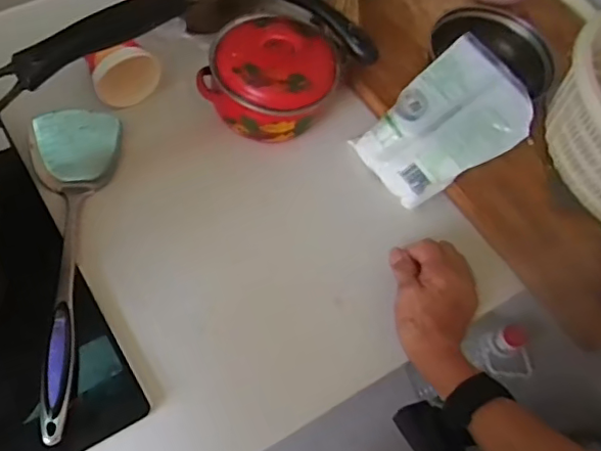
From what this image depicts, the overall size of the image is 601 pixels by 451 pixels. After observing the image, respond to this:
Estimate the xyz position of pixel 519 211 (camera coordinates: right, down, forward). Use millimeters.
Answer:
(226, -13, 664)

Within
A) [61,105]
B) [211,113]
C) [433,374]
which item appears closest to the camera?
[433,374]

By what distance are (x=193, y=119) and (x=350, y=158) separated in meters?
0.187

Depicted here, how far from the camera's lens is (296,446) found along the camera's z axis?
4.600 feet

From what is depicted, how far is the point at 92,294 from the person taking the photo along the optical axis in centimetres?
53.2

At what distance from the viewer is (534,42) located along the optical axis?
74.9cm

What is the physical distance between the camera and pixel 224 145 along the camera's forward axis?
668mm

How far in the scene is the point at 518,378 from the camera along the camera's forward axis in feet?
4.132

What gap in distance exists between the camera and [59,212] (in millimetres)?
567

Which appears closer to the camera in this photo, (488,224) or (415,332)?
(415,332)

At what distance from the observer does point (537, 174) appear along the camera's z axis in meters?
0.680

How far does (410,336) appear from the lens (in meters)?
0.567

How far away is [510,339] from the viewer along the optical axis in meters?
1.215

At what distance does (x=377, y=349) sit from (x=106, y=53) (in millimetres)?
421

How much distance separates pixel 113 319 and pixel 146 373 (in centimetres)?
6.1

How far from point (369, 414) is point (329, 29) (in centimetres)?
92.2

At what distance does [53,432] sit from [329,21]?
0.504m

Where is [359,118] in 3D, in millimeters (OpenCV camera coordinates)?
(64, -125, 709)

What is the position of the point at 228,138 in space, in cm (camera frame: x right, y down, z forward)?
(-8.6, -10.0, 67.3)

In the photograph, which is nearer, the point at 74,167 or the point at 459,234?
the point at 74,167

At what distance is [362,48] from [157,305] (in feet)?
1.150

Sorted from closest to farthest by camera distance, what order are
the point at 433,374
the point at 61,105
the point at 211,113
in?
the point at 433,374 → the point at 61,105 → the point at 211,113
